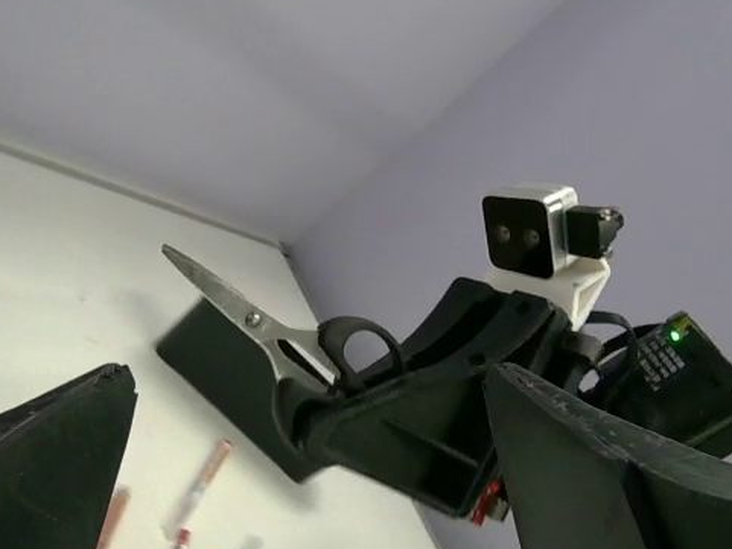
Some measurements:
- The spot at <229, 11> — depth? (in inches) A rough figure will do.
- Approximately 27 inches.
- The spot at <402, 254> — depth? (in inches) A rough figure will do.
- Approximately 40 inches.
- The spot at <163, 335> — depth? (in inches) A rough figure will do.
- Approximately 24 inches.
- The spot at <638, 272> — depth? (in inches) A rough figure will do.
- Approximately 32 inches.
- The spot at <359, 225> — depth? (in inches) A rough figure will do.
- Approximately 42 inches.
